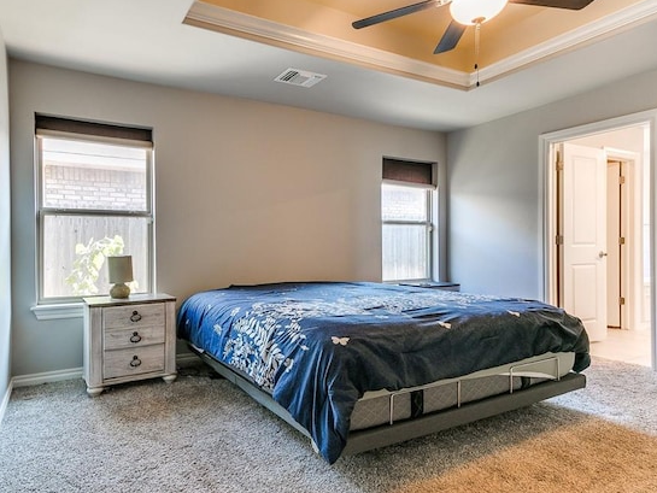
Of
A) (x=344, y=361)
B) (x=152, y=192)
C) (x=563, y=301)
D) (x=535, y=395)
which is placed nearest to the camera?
(x=344, y=361)

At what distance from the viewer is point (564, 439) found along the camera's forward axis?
2.28 m

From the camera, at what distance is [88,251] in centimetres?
331

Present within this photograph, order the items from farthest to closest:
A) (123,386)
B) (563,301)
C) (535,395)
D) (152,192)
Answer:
1. (563,301)
2. (152,192)
3. (123,386)
4. (535,395)

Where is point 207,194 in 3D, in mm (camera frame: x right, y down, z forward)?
(-1097, -471, 3767)

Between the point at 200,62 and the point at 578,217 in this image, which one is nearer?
the point at 200,62

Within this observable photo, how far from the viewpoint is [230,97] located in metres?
3.91

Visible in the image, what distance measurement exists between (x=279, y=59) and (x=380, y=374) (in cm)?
243

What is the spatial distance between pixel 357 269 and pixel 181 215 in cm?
199

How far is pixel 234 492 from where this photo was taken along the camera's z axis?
1745 mm

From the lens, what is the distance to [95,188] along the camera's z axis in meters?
3.35

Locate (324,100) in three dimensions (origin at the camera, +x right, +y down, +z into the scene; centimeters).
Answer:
(-4, -141, 408)

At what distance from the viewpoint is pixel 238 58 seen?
311 centimetres

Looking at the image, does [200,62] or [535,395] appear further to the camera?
[200,62]

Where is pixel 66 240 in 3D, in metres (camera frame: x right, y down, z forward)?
(-2.08, -0.05, 3.24)

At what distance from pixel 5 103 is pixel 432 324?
3127mm

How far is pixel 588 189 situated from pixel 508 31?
6.74 ft

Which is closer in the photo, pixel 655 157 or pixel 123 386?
pixel 123 386

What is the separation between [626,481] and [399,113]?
12.0 feet

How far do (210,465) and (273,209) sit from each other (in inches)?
102

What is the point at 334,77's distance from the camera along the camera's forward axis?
11.5 ft

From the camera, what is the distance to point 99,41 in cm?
280

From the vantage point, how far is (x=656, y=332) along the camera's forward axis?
11.7 ft
